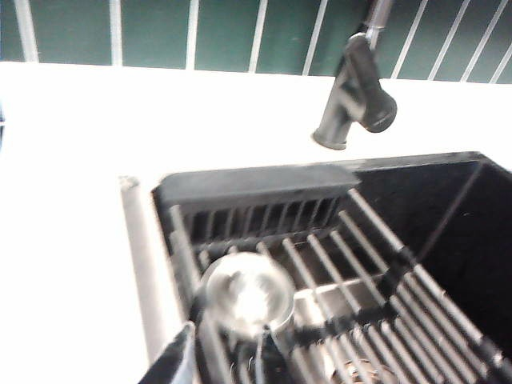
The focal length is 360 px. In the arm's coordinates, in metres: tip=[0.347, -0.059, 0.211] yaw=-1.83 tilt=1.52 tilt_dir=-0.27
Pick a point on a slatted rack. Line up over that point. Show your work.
Slatted rack: pixel (335, 272)
Where the gripper would land: below the image
Gap right in the image ≈ 0.106 m
Gap up in the image ≈ 0.217 m
Image right, in the arm's axes = (cos(yaw), sin(yaw)) = (cos(-1.83), sin(-1.83)) = (-0.256, -0.967)
Image up, in the arm's axes = (-sin(yaw), cos(yaw)) = (0.967, -0.256)
Move = gap right × image right + gap up × image up = 0.106 × (-0.256, -0.967) + 0.217 × (0.967, -0.256) = (0.183, -0.158) m
Goal = tip + move = (0.347, -0.059) + (0.183, -0.158) = (0.530, -0.217) m
Length of the move = √(0.183² + (-0.158)²) = 0.242 m
Lined up to begin with (within 0.02 m)? 0.242 ≥ 0.02, so no
